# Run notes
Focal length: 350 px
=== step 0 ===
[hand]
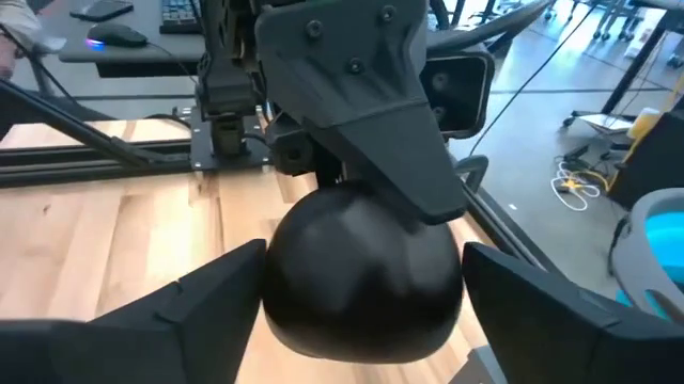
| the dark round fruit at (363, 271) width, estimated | 55 millimetres. |
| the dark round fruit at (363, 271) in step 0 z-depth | 90 millimetres. |
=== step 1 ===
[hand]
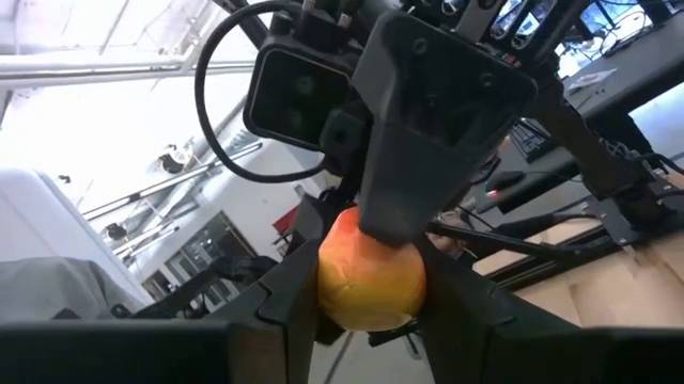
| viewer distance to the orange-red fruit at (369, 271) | 81 millimetres. |
